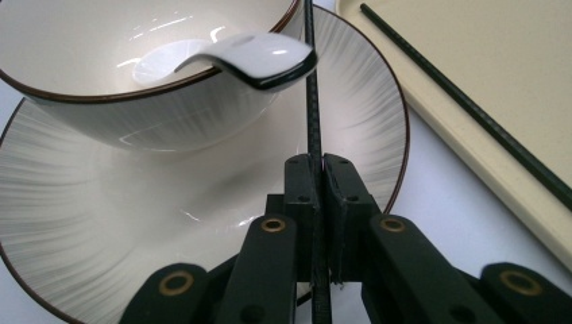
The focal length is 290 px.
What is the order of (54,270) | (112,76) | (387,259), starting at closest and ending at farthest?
(387,259)
(54,270)
(112,76)

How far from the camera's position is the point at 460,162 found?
5.82 inches

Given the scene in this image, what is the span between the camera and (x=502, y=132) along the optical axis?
14.9cm

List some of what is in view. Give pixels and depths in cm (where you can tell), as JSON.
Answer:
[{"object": "thin black chopstick", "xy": [312, 101]}, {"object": "ribbed white plate", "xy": [101, 223], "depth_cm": 13.5}, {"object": "white spoon", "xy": [232, 57], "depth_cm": 6.8}]

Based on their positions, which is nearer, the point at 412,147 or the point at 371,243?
the point at 371,243

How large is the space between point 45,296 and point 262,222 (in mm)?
88

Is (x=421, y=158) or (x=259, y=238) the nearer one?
(x=259, y=238)

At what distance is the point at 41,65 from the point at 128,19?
50mm

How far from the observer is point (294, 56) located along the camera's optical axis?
6.4 centimetres

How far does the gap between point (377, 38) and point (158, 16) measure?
0.132 m

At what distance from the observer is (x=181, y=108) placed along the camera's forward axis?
9.0 cm

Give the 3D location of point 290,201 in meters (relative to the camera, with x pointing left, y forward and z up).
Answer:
(-0.001, 0.077, -0.010)

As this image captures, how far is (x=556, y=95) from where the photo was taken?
16.2 cm

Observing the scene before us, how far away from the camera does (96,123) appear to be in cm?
9.1

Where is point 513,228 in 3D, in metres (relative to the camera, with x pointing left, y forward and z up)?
(-0.102, 0.131, -0.030)

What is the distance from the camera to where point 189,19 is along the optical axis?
157mm

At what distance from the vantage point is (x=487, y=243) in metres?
0.128

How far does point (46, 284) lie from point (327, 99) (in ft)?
0.479
